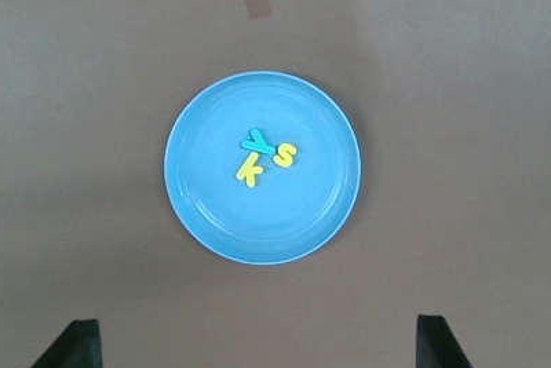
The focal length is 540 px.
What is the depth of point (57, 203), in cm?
56.7
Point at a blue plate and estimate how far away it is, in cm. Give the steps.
Location: (273, 215)
Edges: (164, 168), (360, 168)
Size in the image = 360 - 164 = 196 px
Real size: about 19.8 cm
Depth = focal length * real size / size in the image = 540 * 19.8 / 196 = 54.6 cm
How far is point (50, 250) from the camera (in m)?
0.572
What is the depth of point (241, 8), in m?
0.546
